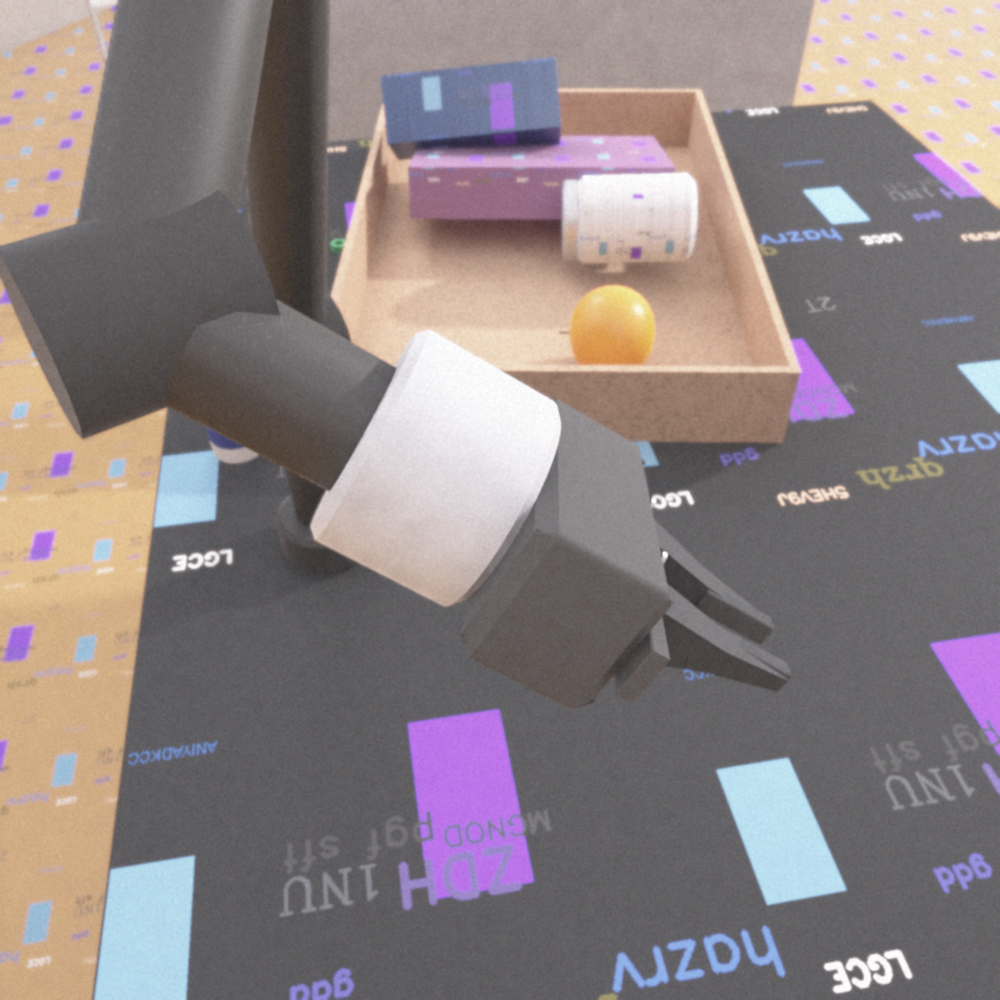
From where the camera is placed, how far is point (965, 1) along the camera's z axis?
4.308 meters

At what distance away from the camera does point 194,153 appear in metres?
0.257

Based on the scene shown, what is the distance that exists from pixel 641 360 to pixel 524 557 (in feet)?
2.048

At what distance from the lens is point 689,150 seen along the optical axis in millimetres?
1229

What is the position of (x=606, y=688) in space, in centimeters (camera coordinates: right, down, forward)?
(7.2, 12.7, 63.6)

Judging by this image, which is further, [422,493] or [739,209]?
[739,209]

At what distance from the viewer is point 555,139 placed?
3.516 ft

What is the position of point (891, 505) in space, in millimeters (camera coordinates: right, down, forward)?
(317, 4, 761)

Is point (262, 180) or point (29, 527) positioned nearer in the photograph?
point (262, 180)

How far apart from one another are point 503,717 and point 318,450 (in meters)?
0.394

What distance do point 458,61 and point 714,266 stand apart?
2.274ft

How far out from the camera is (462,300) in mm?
977

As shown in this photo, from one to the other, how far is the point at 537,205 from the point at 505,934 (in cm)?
73.6

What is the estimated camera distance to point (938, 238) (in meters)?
1.071

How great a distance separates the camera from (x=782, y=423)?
0.803 m

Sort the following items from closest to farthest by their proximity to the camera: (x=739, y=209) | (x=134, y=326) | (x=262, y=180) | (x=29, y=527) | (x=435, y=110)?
1. (x=134, y=326)
2. (x=262, y=180)
3. (x=739, y=209)
4. (x=435, y=110)
5. (x=29, y=527)

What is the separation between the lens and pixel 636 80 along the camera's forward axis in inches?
60.78
